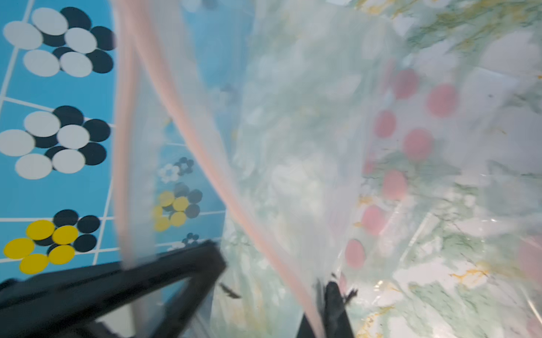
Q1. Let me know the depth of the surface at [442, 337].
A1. Roughly 175 mm.

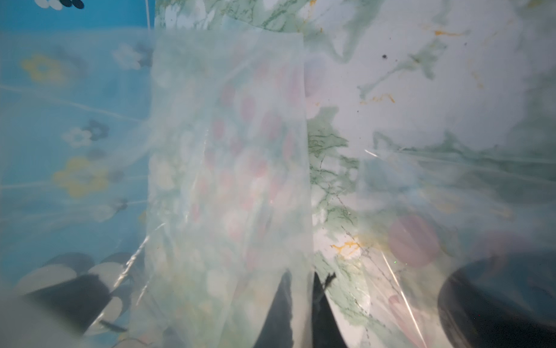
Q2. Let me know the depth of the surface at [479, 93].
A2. Roughly 97 mm.

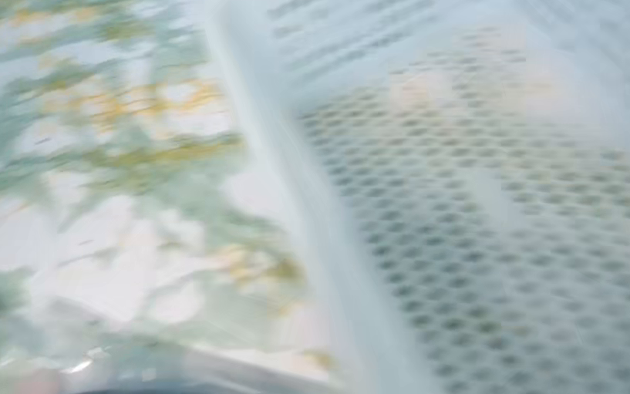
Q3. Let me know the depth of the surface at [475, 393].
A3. Roughly 297 mm.

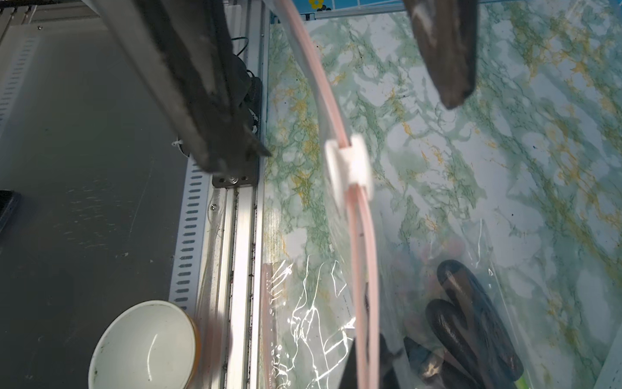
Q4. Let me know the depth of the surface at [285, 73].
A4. Roughly 552 mm.

